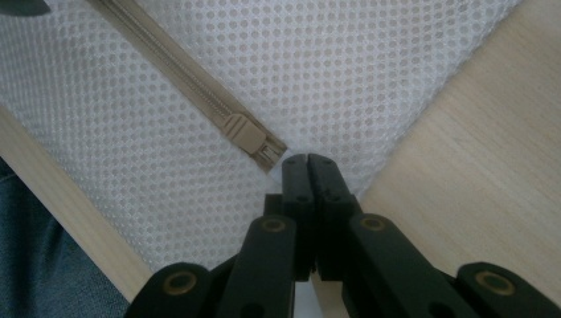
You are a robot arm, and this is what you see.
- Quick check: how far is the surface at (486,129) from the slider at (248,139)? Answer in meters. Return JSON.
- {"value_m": 0.090}
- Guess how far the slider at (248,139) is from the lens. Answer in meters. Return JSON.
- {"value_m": 0.113}
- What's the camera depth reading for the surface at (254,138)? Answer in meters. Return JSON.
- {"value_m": 0.113}
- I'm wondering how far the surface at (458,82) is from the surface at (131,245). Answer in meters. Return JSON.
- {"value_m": 0.146}
